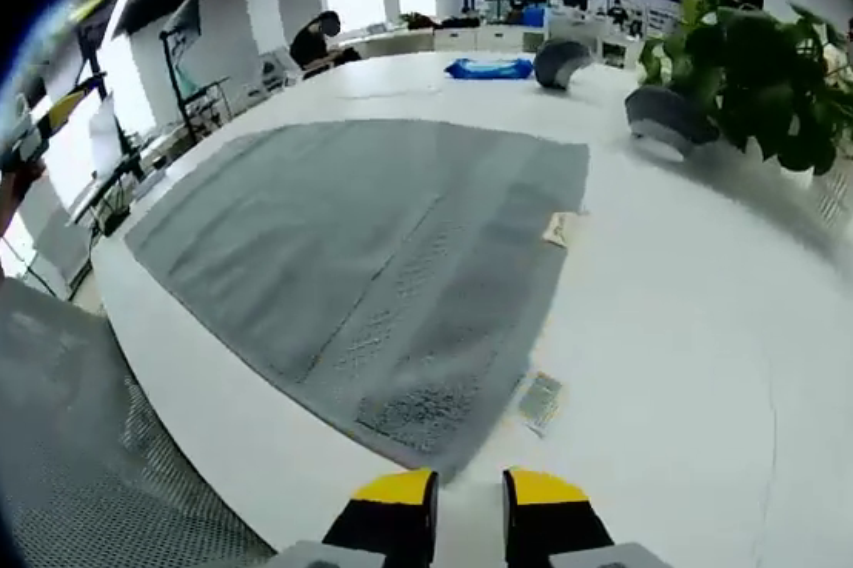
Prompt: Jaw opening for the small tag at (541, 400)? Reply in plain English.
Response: About 1.8 centimetres across.

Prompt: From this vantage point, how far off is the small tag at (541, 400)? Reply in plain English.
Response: Roughly 14.8 centimetres from the viewpoint.

